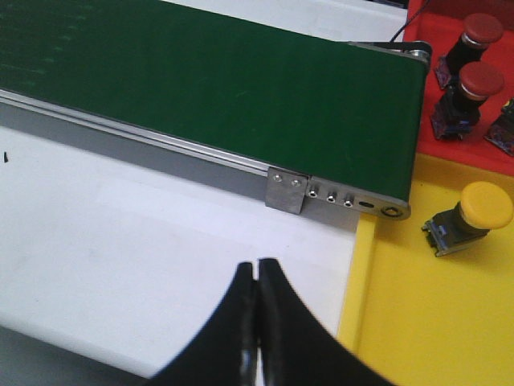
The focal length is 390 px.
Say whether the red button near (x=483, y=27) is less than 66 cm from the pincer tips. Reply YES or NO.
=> YES
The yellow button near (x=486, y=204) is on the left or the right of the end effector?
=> Right.
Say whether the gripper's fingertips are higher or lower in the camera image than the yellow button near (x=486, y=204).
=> In the camera image, the gripper's fingertips appear lower than the yellow button near (x=486, y=204).
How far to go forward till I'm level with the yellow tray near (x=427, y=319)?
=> That'd be 17.0 cm.
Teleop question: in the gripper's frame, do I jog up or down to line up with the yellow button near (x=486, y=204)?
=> Move the gripper down.
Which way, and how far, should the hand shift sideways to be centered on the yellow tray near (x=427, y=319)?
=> Approximately 13.7 cm to the right.
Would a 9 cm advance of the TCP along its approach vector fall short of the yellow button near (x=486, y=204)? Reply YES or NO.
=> YES
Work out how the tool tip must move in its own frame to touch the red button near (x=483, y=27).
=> Go 21.4 cm to the right, 7.7 cm up and 31.4 cm forward.
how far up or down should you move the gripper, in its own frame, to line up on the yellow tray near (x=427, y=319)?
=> It's 14.8 cm down.
